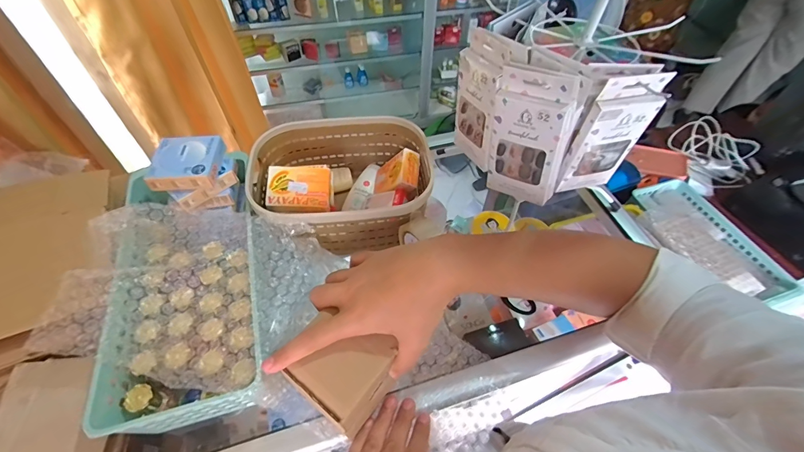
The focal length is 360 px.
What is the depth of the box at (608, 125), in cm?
37.5
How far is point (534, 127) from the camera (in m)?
0.360
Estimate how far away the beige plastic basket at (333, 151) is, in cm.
46.9
